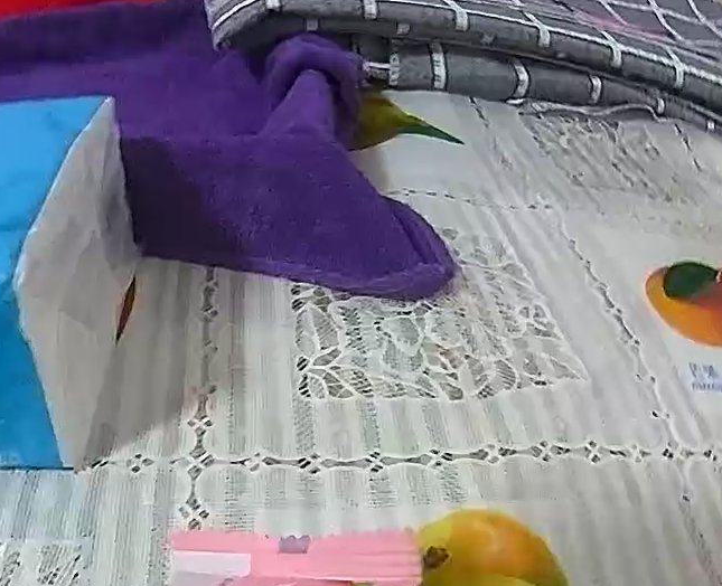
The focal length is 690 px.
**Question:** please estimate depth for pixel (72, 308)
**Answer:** 14.5 centimeters

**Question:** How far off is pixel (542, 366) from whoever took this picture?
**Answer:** 18.8 centimeters

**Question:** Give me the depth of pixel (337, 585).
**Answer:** 10.3 centimeters

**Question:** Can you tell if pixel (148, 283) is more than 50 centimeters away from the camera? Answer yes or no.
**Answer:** No

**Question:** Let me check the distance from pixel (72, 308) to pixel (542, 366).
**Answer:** 12.3 centimeters

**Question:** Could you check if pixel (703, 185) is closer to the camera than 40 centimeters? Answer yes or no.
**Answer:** Yes

